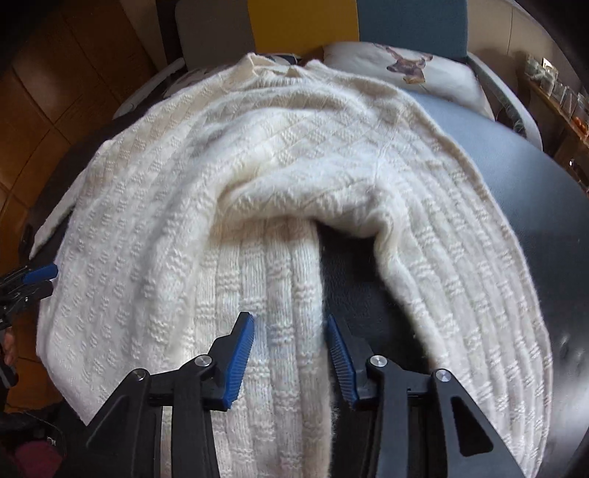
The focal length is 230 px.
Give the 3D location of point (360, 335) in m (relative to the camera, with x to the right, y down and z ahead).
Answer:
(0.037, 0.042, 0.109)

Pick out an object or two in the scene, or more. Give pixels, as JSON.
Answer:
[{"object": "deer-print pillow", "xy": [412, 70]}]

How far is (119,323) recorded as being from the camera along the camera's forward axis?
0.434ft

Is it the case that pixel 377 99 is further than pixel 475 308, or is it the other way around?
pixel 377 99

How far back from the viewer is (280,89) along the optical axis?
0.655 ft

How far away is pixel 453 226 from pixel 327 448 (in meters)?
0.156

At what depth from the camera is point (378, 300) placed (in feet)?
0.376

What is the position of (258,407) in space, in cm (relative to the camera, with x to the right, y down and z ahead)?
(-1.7, 8.1, 10.0)

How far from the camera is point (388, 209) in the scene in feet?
0.374

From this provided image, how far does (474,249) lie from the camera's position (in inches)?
4.52

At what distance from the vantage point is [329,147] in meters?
0.157

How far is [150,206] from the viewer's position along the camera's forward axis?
0.173 m

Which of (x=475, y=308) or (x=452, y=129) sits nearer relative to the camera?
(x=475, y=308)

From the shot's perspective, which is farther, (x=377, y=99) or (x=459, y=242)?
(x=377, y=99)

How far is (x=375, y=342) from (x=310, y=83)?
0.842 feet

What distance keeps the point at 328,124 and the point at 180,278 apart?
0.552ft

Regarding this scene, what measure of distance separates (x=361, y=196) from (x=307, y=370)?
9.9 cm

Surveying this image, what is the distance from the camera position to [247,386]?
10.7cm
